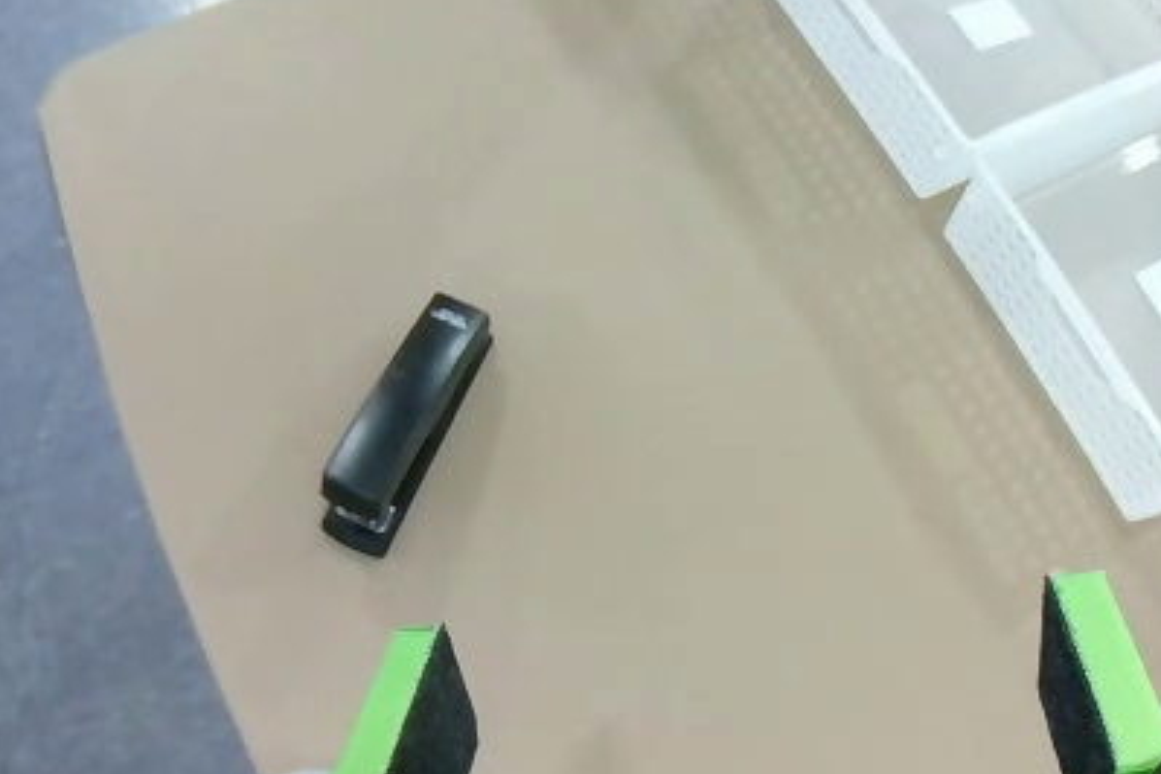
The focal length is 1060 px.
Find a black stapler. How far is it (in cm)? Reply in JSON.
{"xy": [379, 464], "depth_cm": 42.0}
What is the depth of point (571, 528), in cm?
48.1
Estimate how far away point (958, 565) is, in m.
0.502
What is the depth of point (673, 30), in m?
0.606
